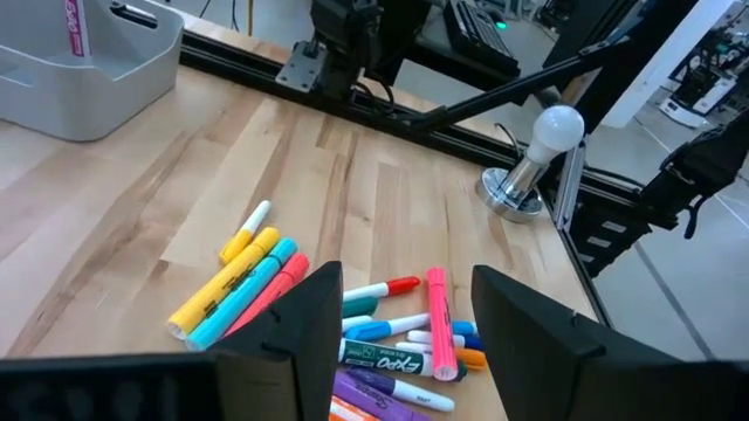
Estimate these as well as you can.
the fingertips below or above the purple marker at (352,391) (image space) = above
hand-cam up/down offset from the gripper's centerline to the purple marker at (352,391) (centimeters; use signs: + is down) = +14.8
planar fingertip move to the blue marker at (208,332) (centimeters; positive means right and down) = [-12.5, +10.7]
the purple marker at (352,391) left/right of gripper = left
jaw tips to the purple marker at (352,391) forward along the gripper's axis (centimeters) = 10.6
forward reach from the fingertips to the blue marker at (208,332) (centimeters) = 11.5
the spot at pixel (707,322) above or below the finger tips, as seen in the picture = below
